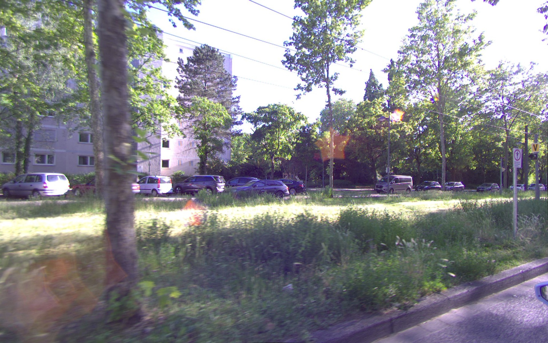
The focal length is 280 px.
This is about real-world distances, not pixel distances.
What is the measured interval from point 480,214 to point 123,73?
30.6ft

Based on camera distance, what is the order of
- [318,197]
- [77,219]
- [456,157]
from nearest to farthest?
[77,219], [318,197], [456,157]

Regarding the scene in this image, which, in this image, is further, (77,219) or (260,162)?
(260,162)

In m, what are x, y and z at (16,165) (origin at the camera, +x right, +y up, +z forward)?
(-24.85, 0.77, 26.94)

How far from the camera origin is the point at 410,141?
40.7 m

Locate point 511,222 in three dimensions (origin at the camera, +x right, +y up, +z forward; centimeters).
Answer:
(523, -103, 623)

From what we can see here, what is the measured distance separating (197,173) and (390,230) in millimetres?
40143

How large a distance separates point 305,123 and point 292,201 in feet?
54.7

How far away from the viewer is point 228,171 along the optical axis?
1384 inches

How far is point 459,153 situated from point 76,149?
58420 mm

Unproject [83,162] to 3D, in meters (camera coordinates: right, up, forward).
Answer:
(-24.20, 1.35, 35.36)

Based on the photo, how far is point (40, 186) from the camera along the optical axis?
1710 centimetres

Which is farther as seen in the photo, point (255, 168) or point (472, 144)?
point (472, 144)

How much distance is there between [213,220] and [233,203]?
808cm

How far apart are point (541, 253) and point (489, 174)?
74.7 metres

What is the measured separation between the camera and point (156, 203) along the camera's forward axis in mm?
11478

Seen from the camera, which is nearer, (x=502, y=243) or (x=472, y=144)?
(x=502, y=243)

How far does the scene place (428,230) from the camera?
6.42 meters

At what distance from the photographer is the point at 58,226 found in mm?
6847

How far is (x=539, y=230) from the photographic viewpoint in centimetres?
673

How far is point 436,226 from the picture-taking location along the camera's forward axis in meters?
5.89

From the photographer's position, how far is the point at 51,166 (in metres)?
33.5

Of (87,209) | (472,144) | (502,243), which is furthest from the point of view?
(472,144)
